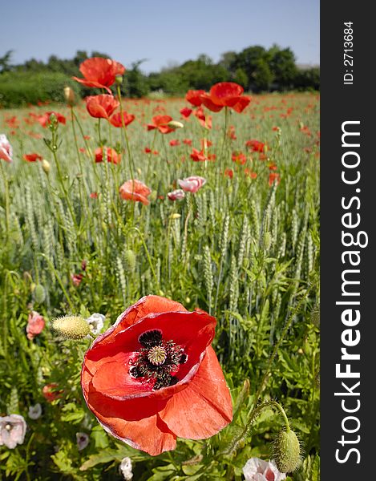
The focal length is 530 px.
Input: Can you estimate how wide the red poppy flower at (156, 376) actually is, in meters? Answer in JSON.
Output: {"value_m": 0.070}
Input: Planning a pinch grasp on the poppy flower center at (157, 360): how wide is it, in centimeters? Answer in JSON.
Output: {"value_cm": 2.9}
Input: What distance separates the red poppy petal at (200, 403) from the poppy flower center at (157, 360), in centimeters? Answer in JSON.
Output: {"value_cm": 3.3}
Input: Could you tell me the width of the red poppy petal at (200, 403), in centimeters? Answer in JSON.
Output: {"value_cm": 3.9}
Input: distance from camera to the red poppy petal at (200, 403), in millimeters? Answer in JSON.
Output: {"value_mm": 250}
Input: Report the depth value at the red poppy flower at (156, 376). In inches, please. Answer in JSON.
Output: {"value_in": 10.7}
